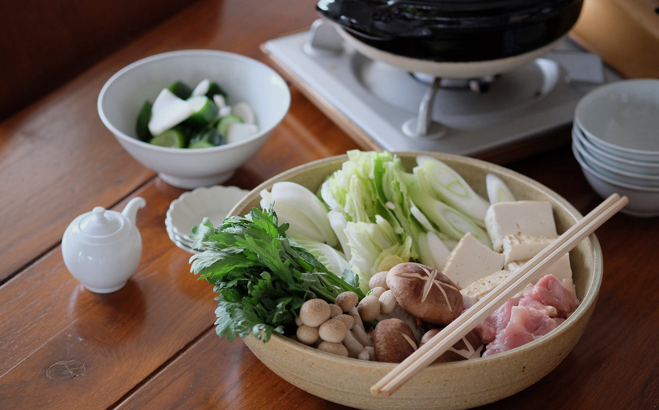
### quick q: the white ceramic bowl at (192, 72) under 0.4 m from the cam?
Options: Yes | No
No

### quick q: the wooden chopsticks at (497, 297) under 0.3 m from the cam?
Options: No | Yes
No

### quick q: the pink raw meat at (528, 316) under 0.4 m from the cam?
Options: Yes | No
No

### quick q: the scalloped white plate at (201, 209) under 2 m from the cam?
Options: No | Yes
Yes

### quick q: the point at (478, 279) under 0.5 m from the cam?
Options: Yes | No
No

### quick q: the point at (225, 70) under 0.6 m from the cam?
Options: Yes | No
No

